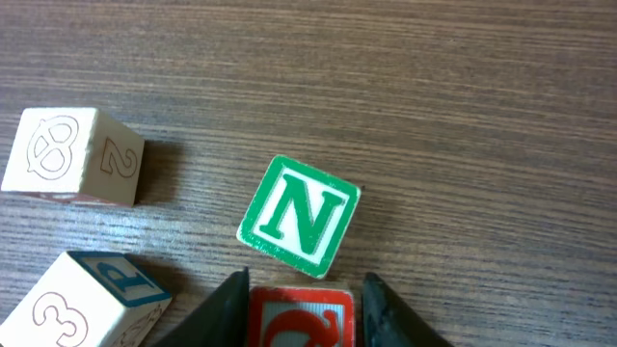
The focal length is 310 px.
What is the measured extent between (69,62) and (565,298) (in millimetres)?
238

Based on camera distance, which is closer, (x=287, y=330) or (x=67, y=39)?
(x=287, y=330)

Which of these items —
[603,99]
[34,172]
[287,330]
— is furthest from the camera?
[603,99]

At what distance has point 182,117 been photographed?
0.14 meters

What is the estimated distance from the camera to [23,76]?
154mm

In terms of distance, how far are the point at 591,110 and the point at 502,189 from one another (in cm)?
5.3

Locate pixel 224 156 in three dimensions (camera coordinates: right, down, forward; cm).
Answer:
(-3.5, -0.7, 13.5)

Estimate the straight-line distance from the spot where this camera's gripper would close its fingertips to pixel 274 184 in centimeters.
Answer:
3.3

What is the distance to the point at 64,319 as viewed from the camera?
9.4cm

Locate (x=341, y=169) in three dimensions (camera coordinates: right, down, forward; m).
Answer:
(0.015, -0.002, 0.130)

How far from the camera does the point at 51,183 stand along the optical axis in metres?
0.10

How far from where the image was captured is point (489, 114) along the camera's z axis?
0.13 meters

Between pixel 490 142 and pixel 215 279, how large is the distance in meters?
0.12

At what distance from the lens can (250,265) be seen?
0.12m

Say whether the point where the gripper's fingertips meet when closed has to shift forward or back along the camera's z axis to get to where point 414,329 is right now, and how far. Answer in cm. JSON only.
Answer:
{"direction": "back", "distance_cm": 3.4}

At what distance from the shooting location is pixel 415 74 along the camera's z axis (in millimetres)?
139

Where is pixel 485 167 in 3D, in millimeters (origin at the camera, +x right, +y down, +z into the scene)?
(73, -2, 126)

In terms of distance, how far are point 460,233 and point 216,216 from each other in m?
0.10

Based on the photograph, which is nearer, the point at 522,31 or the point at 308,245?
the point at 308,245

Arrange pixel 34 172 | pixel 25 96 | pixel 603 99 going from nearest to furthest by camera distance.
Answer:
pixel 34 172
pixel 603 99
pixel 25 96

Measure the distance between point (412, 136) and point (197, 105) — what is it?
97 mm

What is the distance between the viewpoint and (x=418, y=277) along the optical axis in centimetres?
11.7

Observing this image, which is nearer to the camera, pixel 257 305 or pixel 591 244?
pixel 257 305

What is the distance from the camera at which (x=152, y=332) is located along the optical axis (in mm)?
119

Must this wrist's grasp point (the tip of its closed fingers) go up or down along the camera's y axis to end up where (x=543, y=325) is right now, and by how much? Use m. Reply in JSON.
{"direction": "down", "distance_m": 0.019}

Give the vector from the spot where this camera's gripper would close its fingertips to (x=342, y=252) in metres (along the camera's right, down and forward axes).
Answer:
(0.015, -0.004, 0.027)

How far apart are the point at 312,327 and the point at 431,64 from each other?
0.12 meters
